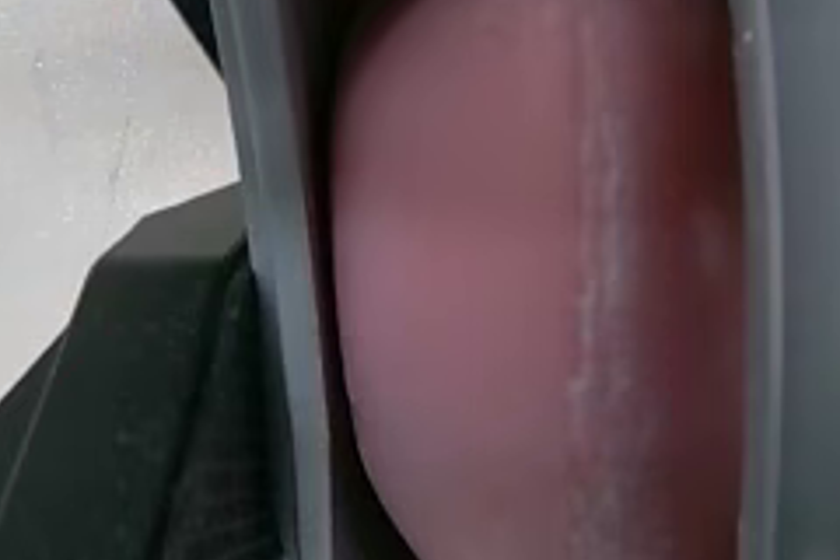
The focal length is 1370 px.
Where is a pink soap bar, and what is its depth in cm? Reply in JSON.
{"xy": [537, 183], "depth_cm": 6.0}
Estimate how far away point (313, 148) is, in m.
0.070
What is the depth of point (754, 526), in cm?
6.1
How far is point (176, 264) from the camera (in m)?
0.072
